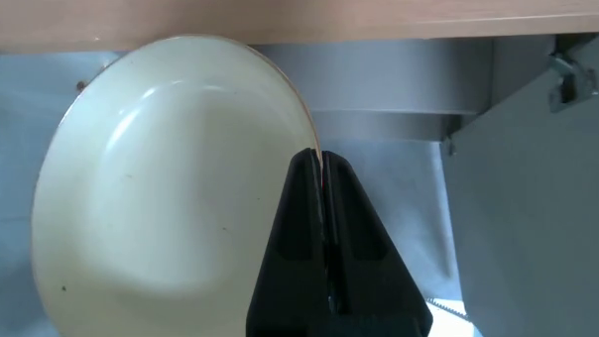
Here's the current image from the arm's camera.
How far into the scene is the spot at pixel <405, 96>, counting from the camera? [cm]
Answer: 51.8
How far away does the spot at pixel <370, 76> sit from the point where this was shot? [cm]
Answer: 53.2
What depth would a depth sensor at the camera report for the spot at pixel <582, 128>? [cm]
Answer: 26.9
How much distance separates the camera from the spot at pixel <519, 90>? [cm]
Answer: 37.2
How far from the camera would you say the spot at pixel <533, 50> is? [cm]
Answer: 35.2
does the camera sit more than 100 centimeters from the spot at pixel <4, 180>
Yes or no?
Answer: No
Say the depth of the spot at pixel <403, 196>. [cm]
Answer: 89.9
